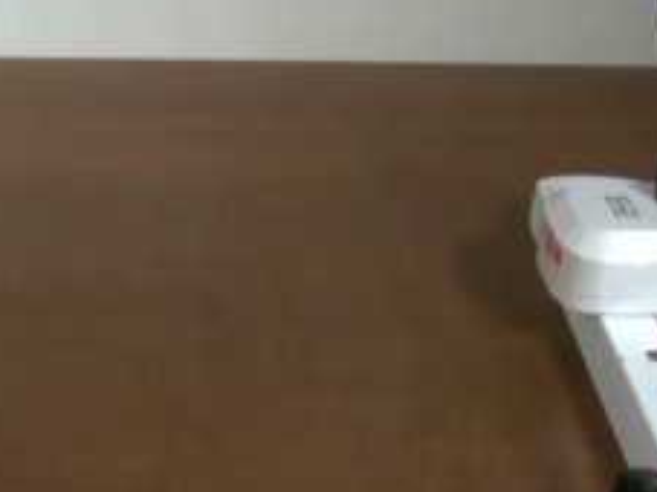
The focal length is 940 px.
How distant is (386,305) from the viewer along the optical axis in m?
0.415

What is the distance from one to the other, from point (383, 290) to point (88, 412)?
0.142 meters

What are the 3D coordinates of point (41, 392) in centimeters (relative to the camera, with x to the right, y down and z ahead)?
(-10.9, 5.6, 35.0)

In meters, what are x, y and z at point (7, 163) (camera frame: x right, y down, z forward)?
(-0.175, -0.044, 0.491)

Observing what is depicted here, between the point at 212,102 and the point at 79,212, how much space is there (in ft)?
0.475

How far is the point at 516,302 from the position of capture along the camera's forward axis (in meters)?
0.422

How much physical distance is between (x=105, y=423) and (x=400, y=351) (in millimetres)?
121

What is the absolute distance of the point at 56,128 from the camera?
52.7 cm

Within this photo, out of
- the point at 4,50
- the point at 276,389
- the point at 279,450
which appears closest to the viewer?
the point at 279,450

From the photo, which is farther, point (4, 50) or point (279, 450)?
point (4, 50)

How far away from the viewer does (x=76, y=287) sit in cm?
40.5

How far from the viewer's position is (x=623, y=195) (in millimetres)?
384

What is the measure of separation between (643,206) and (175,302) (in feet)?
0.618

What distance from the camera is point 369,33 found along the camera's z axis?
62.3 centimetres

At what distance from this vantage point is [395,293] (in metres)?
0.421

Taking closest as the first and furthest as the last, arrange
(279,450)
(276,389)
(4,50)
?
1. (279,450)
2. (276,389)
3. (4,50)

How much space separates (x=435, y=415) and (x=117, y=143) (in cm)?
25.1

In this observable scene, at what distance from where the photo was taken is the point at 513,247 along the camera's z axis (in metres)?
0.459

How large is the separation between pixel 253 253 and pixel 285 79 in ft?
0.656

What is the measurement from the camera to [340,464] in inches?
13.25

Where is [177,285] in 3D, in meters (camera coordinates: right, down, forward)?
(-0.067, 0.017, 0.413)

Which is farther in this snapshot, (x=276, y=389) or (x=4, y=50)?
(x=4, y=50)
